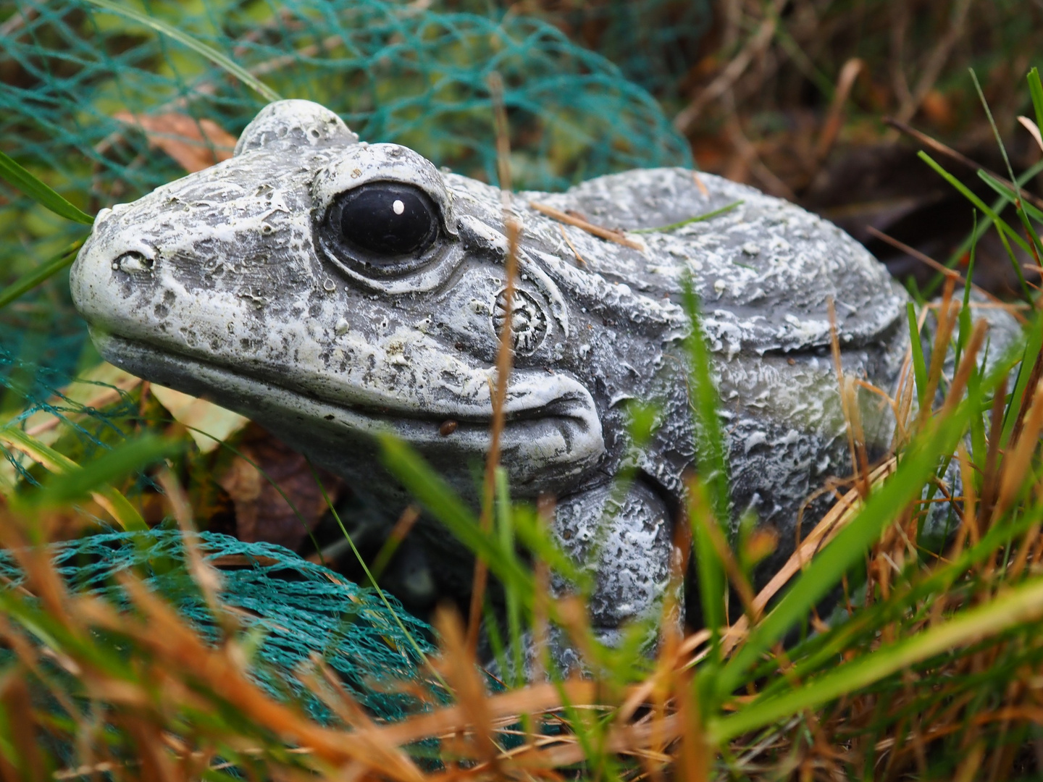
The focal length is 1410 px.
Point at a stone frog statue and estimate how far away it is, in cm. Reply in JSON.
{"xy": [421, 319], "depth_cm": 31.5}
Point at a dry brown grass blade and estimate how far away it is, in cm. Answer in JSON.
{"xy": [500, 352], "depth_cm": 27.4}
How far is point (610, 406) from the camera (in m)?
0.336
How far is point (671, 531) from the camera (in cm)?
34.6
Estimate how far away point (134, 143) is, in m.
0.467
